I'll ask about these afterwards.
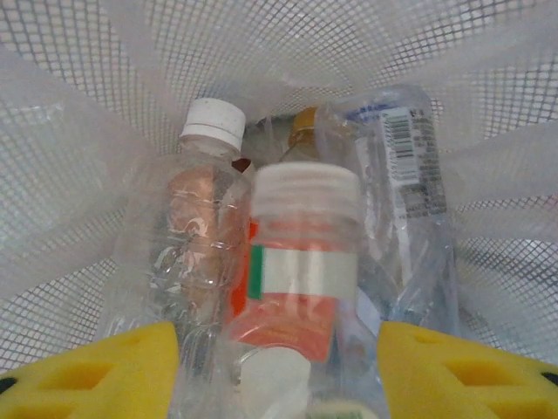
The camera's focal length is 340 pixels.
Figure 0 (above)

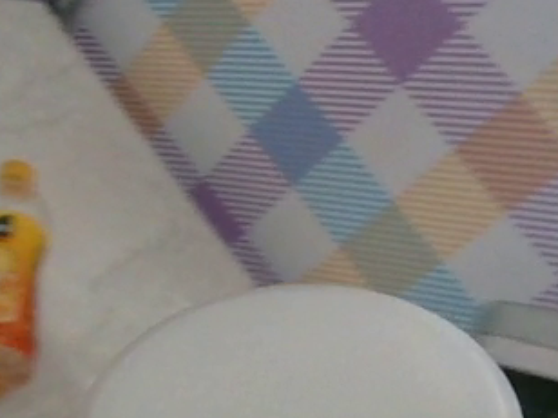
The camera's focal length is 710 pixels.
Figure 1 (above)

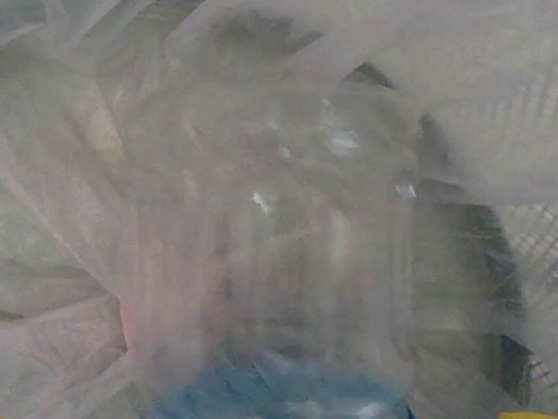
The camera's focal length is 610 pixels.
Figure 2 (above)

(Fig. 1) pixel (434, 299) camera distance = 78.4 centimeters.
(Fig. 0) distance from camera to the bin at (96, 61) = 11.0 centimeters.
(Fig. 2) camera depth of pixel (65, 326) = 17.0 centimeters.
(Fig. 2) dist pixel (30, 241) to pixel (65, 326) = 2.7 centimeters.
